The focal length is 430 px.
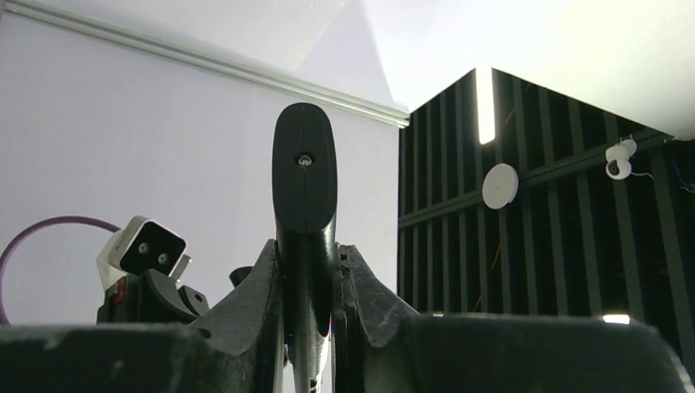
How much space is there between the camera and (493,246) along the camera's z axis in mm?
2277

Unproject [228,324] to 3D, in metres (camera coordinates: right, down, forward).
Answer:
(-0.021, 0.023, 0.076)

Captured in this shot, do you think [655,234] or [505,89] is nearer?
[655,234]

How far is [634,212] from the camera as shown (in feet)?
5.354

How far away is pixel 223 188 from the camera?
3.050 feet

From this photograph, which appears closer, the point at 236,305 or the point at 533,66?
the point at 236,305

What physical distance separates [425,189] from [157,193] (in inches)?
84.97

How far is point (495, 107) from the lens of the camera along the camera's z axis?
2.420 meters

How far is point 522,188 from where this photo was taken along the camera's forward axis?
2071 millimetres

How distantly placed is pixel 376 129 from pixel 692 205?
123.0 cm

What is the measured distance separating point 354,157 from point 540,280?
51.16 inches

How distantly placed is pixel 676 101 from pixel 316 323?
1.388m

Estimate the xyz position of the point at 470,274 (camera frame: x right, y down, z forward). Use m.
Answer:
(0.655, 0.421, 2.351)

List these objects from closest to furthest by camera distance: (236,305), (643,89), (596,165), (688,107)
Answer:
(236,305) → (643,89) → (688,107) → (596,165)

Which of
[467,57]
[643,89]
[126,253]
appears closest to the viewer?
[126,253]

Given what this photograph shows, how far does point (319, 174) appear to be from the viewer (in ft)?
0.316

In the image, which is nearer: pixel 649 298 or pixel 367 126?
pixel 367 126

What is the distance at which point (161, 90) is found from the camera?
3.001 ft

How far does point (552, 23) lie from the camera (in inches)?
33.95

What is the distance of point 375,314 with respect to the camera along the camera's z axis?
0.272 ft

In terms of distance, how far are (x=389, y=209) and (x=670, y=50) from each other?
696 millimetres

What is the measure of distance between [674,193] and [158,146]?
169.2 centimetres

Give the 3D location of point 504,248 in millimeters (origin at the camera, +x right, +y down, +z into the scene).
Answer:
(755, 254, 2128)
